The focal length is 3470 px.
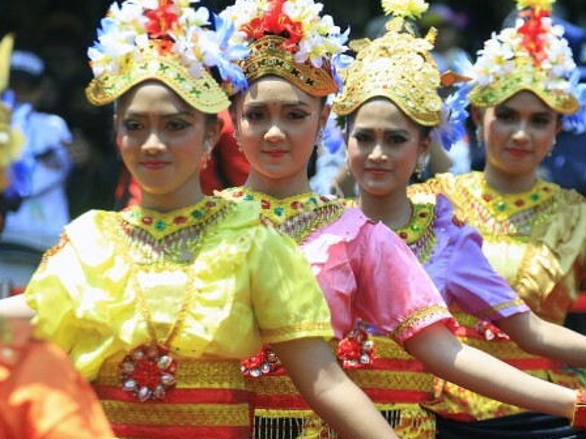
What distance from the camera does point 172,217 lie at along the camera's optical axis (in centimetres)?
794

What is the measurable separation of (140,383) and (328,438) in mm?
1985

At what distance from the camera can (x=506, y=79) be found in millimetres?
12194

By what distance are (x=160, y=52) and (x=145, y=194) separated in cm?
33

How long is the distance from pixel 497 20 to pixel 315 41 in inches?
569

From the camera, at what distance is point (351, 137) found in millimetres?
10637

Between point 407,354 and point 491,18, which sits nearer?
point 407,354

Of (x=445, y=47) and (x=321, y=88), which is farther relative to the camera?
(x=445, y=47)

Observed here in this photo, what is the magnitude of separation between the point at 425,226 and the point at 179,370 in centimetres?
306

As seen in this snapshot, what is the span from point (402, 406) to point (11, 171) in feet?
13.7

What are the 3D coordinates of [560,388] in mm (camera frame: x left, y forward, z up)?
(-724, 9383, -458)

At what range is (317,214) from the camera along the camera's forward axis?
9.46m

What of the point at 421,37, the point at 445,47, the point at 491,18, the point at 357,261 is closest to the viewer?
the point at 357,261

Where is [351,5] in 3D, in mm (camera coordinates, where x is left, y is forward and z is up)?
(-366, 21818, 1343)

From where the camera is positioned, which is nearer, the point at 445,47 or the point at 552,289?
the point at 552,289

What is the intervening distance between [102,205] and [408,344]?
29.5 ft

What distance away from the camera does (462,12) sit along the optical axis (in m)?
23.5

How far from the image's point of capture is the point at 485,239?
11874 millimetres

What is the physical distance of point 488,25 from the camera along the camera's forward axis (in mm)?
24691

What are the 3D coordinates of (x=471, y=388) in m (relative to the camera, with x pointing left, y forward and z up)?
(-0.46, 9.02, -0.44)

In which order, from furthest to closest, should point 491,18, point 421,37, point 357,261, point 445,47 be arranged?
point 491,18 → point 445,47 → point 421,37 → point 357,261

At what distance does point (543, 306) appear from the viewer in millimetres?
11769

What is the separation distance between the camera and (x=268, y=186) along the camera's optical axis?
964 centimetres
